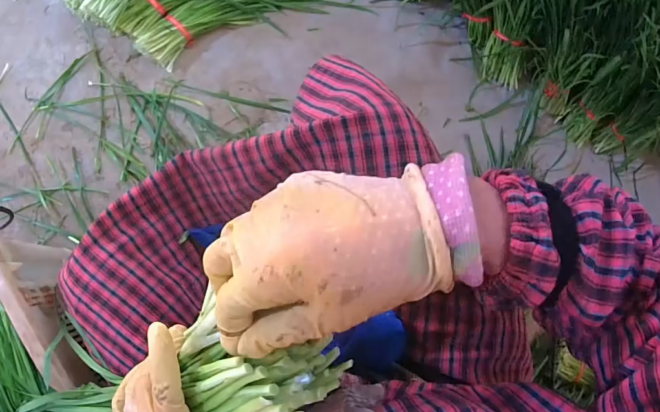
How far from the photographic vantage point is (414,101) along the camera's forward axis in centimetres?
81.0

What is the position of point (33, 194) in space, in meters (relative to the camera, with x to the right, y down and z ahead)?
(-0.633, -0.035, 0.689)

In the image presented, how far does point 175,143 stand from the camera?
0.738 metres

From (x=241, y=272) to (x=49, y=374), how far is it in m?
0.369

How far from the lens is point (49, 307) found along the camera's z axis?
451 millimetres

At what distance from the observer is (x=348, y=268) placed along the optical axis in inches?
6.83

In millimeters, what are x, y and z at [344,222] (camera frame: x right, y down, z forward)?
(7, 7, 179)

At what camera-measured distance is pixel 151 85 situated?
0.753 m

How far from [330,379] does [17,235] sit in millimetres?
819

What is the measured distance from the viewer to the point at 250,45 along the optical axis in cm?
79.4

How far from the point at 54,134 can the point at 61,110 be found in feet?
0.194

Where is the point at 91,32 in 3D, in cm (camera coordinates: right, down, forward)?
(-52.7, -42.6, 75.0)

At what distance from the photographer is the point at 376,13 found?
81.6cm

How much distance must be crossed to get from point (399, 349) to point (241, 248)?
7.85 inches

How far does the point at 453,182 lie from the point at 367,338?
0.182m

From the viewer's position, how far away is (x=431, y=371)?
33.0 cm

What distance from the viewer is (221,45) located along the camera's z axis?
784 millimetres
